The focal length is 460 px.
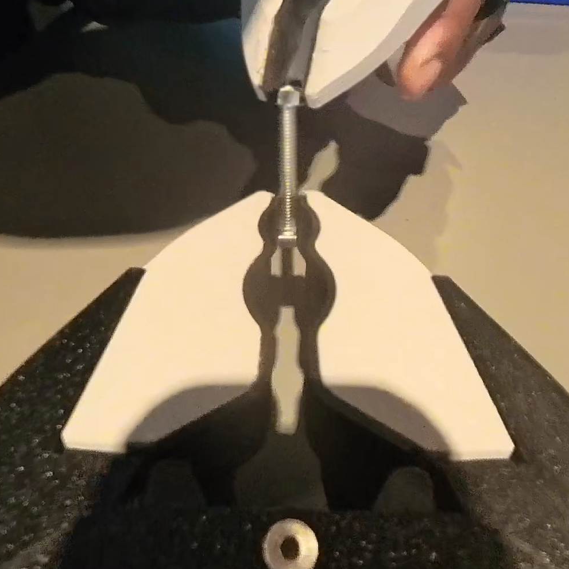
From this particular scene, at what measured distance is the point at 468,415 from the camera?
6.9 centimetres

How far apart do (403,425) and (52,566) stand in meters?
0.044

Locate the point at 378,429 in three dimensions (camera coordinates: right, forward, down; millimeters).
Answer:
(13, 68, 19)

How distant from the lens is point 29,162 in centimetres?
25.6

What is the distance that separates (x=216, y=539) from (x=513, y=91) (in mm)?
326

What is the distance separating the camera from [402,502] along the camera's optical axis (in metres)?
0.060

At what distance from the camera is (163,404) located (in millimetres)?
70

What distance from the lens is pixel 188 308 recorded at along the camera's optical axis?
0.085 metres

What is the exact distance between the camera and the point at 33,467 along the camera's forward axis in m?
0.063

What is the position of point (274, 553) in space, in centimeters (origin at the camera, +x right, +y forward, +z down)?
(-0.1, 5.6, 2.9)

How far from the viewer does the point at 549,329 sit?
19.8cm

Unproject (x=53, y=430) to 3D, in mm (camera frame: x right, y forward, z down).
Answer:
(-32, 67, 19)

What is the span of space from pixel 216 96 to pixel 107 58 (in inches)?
3.78

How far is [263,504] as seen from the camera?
164 mm

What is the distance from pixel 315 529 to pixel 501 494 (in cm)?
2.4

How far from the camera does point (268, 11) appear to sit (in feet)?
0.409
